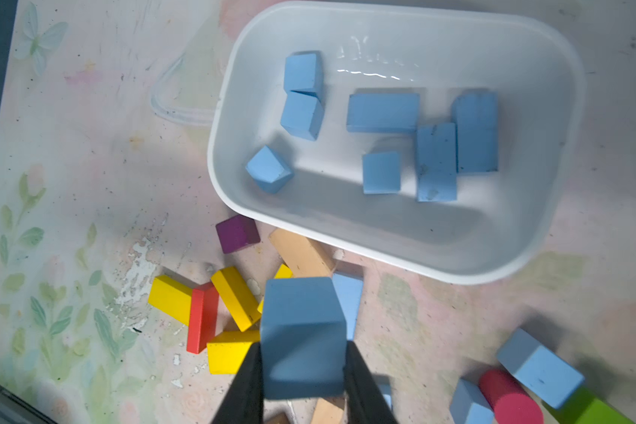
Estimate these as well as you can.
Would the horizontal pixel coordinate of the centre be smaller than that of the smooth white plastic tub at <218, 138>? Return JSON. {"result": "no"}
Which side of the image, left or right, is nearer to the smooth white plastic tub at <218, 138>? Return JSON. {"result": "left"}
